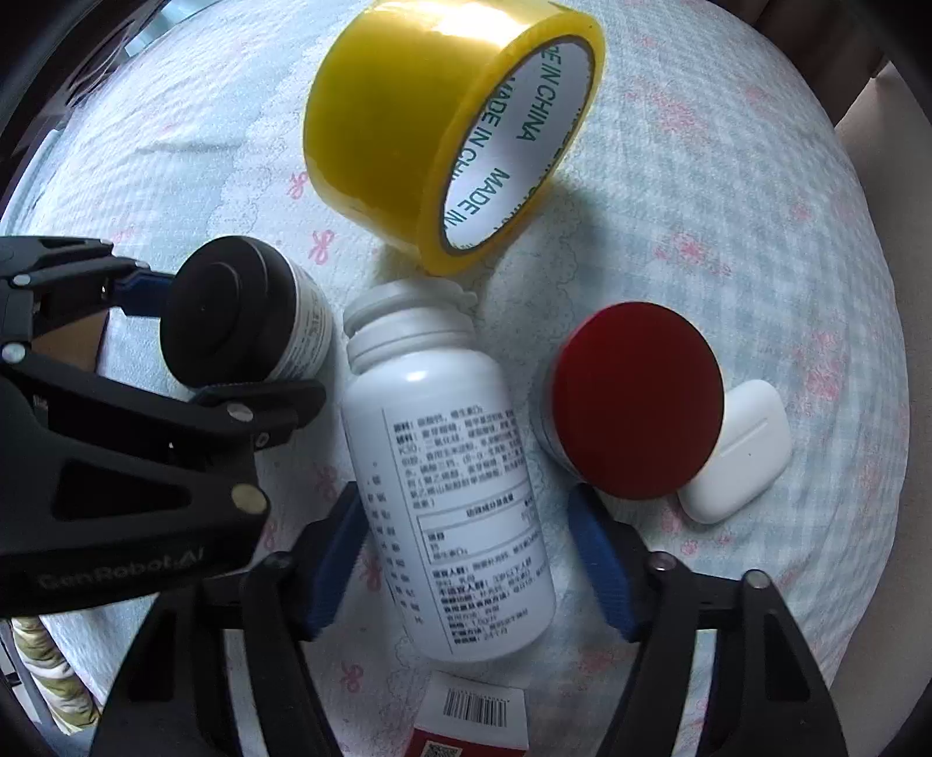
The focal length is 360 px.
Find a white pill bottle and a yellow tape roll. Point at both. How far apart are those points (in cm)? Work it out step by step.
White pill bottle: pixel (429, 416), depth ≈ 8.0 cm
Yellow tape roll: pixel (441, 114), depth ≈ 4.9 cm
Difference in the image plane ≈ 5.5 cm
Depth difference = 8.0 − 4.9 = 3.1 cm
Straight-line distance = √(difference in the image plane² + depth difference²) = √(5.5² + 3.1²) = 6.3 cm
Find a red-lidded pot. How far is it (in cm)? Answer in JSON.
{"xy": [629, 398], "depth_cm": 8.3}
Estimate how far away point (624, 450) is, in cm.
8.3
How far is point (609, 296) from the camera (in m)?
0.120
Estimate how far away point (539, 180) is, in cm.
11.7
